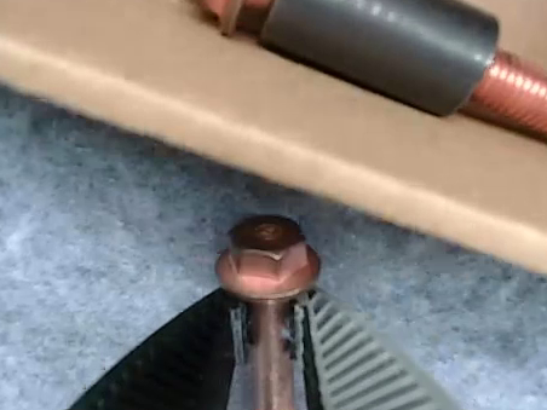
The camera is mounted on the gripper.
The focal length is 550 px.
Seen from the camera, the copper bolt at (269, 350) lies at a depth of 116 mm.
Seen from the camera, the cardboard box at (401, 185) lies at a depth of 58 mm.
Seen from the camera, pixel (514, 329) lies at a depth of 126 mm.
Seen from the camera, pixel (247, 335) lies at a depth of 119 mm.
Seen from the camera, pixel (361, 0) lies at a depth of 80 mm.
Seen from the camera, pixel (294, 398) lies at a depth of 131 mm.
